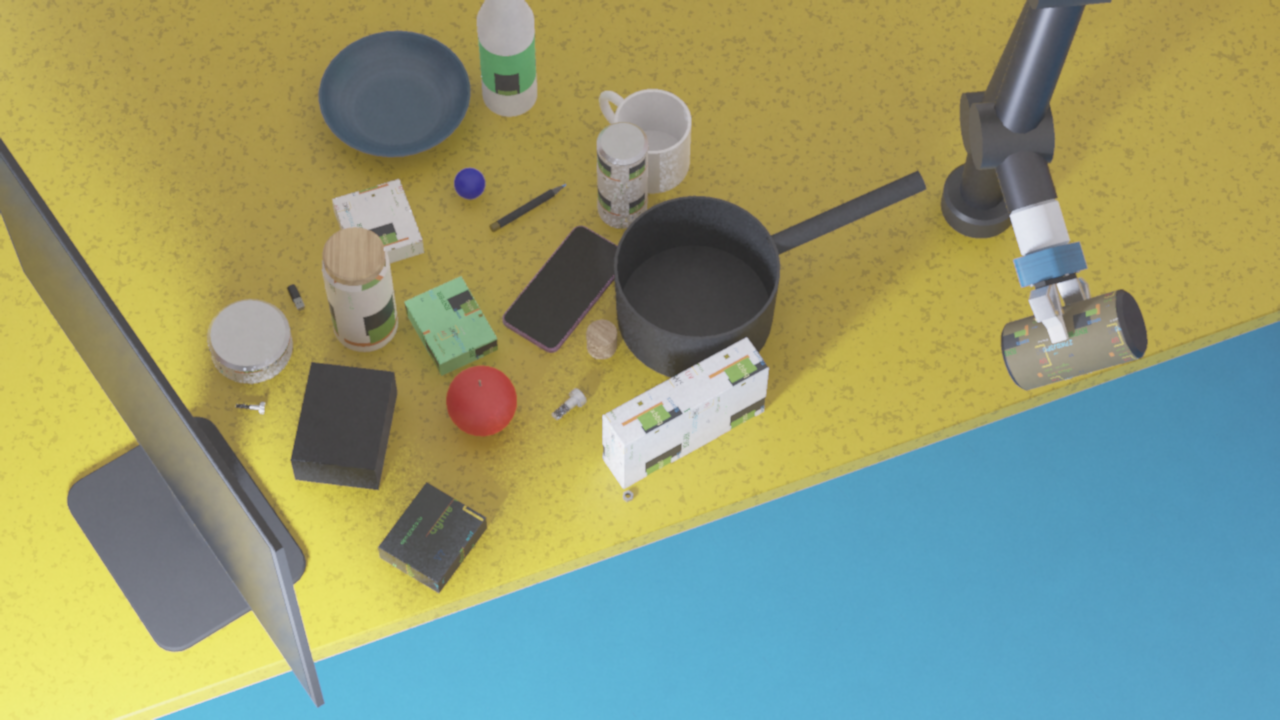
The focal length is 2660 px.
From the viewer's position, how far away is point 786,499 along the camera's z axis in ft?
11.145

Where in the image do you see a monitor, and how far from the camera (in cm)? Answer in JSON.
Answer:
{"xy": [131, 489], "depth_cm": 268.7}

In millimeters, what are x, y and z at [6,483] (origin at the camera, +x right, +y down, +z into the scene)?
(-642, 125, 2700)

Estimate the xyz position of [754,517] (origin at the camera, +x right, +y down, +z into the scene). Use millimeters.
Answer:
(145, 200, 3385)

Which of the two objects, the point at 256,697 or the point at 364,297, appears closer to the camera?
the point at 364,297

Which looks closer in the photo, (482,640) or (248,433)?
(248,433)

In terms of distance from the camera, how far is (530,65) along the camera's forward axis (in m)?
2.854

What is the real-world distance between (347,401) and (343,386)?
0.059 feet

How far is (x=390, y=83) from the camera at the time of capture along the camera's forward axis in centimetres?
293.1

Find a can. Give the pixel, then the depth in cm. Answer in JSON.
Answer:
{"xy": [622, 173], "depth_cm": 274.8}

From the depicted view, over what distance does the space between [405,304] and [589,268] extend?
7.83 inches

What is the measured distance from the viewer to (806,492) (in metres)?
3.402

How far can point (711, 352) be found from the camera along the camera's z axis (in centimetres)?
270.6

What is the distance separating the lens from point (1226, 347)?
3.507 meters

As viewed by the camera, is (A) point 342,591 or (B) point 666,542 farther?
(B) point 666,542

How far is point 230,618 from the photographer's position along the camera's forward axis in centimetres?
262.1

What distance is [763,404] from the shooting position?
273.0 cm

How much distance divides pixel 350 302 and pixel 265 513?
228 mm

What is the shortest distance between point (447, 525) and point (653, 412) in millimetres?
234
